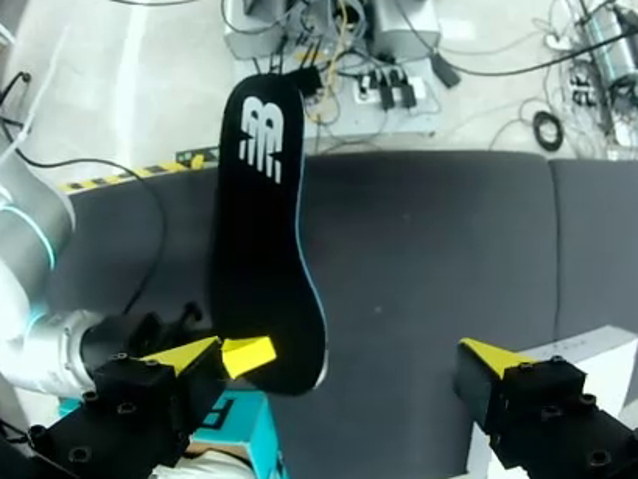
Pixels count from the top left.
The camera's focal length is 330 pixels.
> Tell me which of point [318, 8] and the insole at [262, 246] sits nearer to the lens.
The insole at [262, 246].
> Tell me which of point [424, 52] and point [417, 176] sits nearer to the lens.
Point [417, 176].
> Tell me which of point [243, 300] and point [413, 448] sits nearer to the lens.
Point [243, 300].
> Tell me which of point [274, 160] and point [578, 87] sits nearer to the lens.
Point [274, 160].
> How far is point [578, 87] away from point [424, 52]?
~97.6cm.
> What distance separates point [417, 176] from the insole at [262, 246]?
~37.6cm.
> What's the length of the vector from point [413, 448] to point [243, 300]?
~54.8cm.
